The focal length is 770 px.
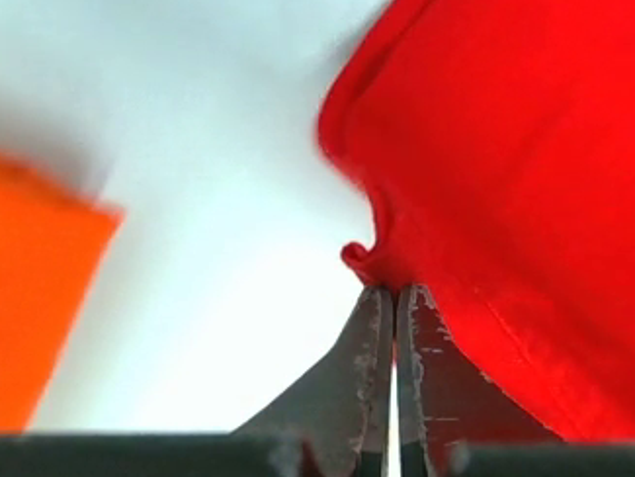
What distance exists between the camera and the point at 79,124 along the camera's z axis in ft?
0.716

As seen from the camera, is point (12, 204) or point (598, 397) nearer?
point (12, 204)

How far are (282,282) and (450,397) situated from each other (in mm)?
154

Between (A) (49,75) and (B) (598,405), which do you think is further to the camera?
(B) (598,405)

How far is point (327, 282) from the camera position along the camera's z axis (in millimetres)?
244

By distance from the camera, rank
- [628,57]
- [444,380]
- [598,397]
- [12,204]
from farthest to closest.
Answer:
[598,397]
[628,57]
[12,204]
[444,380]

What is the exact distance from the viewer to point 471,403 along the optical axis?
88 mm

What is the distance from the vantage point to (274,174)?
0.231 meters

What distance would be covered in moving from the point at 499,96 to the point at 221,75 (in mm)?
83

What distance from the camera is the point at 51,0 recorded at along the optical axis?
206 millimetres

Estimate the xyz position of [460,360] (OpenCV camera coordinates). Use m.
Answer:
(0.020, 0.017, 0.104)

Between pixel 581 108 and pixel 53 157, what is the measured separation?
157 mm

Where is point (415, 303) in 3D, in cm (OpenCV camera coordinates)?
(1.7, 1.1, 13.2)

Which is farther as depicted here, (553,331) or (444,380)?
(553,331)

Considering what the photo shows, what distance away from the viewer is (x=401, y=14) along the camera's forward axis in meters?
0.219

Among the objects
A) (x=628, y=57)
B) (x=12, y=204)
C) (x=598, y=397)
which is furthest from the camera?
(x=598, y=397)

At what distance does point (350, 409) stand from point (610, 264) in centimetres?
19.3

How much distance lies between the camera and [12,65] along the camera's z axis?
210mm

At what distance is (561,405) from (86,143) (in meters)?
0.183

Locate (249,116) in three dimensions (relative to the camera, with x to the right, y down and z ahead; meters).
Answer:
(-0.019, -0.036, 0.224)

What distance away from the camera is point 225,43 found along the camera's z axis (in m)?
0.216

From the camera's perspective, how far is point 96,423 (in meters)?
0.247

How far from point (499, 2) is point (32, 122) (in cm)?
13.6
